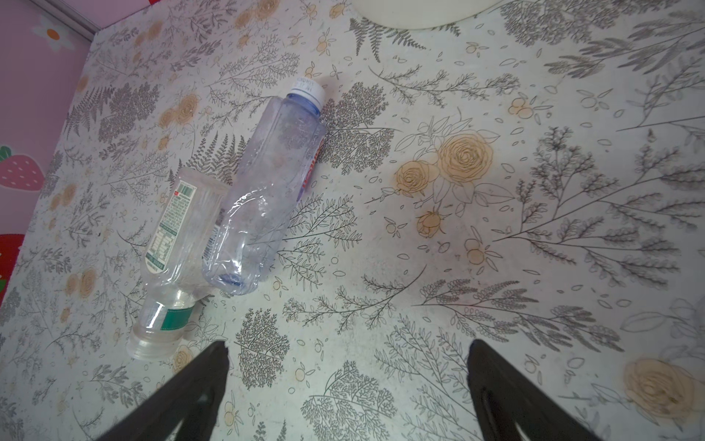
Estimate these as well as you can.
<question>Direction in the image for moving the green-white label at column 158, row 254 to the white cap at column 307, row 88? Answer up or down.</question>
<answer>Up</answer>
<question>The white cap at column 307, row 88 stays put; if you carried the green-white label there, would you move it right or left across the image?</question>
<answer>Right</answer>
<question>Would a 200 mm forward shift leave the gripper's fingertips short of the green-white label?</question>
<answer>No</answer>
